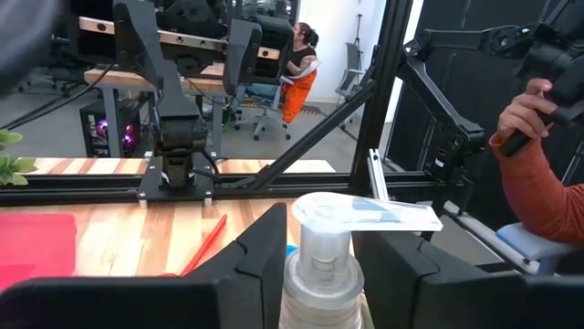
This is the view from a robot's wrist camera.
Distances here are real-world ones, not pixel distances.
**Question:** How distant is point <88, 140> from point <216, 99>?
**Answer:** Roughly 110 centimeters in a straight line.

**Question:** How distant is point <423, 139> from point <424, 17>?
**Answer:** Roughly 104 centimeters in a straight line.

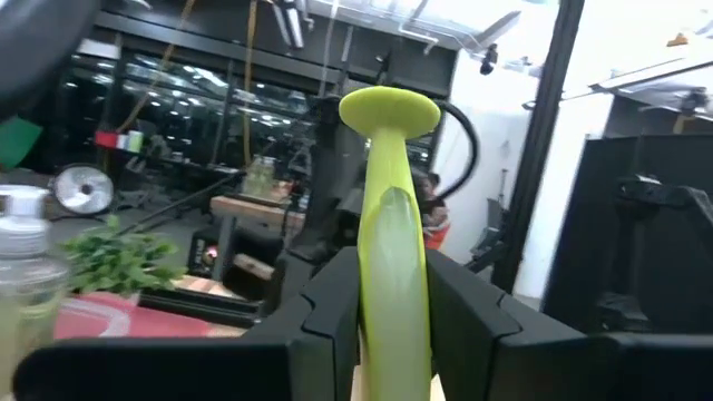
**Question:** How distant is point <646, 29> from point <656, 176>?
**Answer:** Roughly 99 centimeters in a straight line.

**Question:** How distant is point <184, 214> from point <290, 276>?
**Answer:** Roughly 449 centimeters in a straight line.

